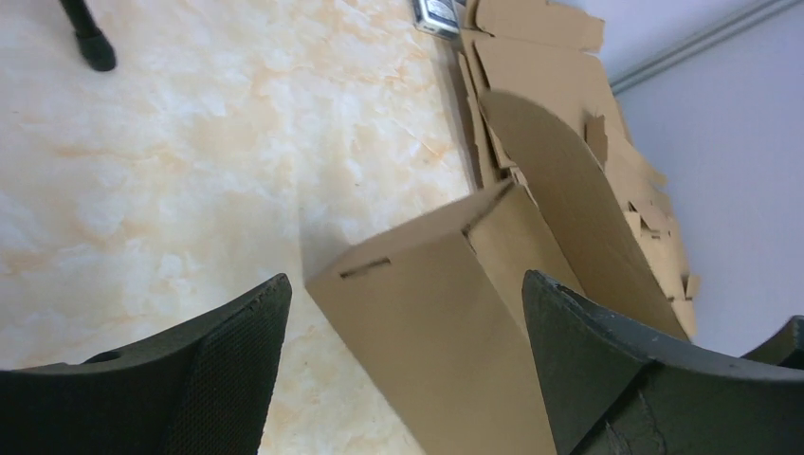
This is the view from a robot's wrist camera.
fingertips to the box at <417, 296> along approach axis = 0.05 metres
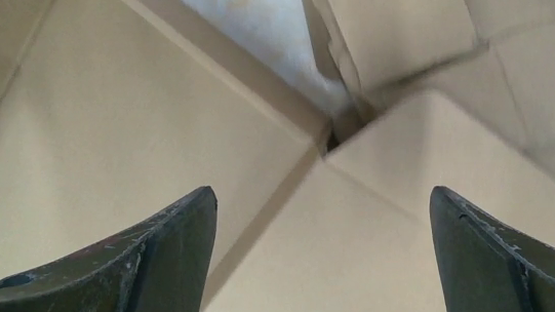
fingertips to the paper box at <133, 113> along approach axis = 0.11 metres
